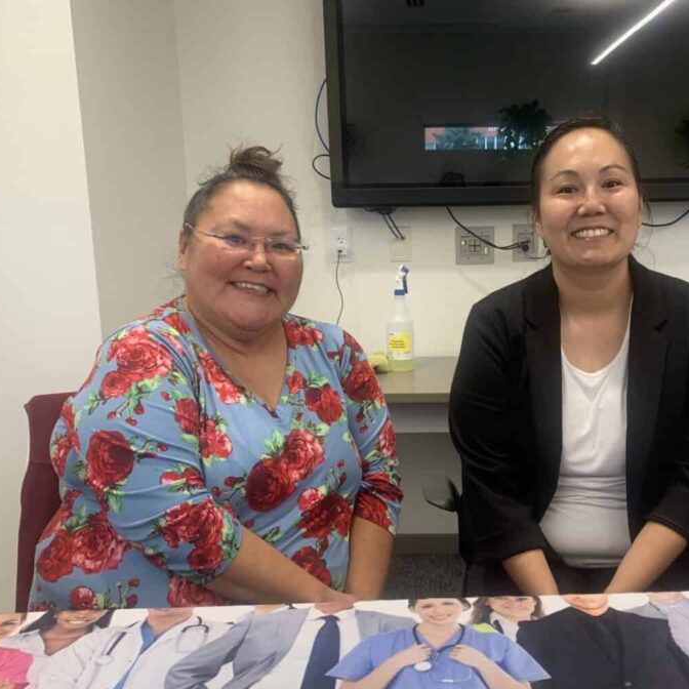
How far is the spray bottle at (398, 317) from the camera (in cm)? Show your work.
Edges: (400, 264), (400, 371)
True size: about 32.5 cm
Size in pixels = 371 - 264 = 107 px
Focal length: about 700 px
Depth = focal length * true size / size in pixels = 700 * 32.5 / 107 = 212.6 cm
